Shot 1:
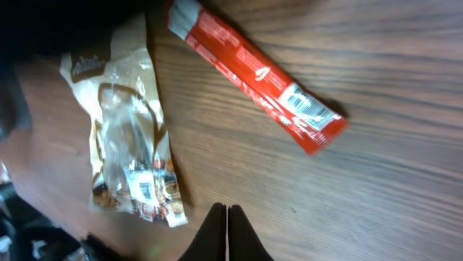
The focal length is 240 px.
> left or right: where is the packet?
Left.
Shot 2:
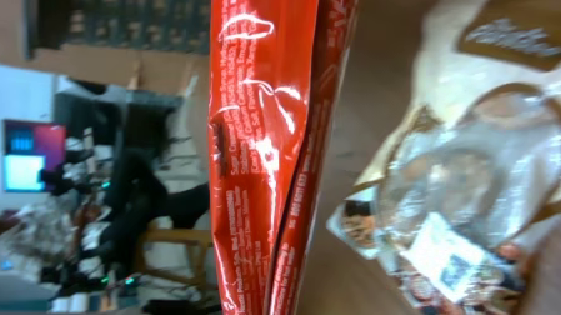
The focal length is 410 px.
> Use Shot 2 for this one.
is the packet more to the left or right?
Right.
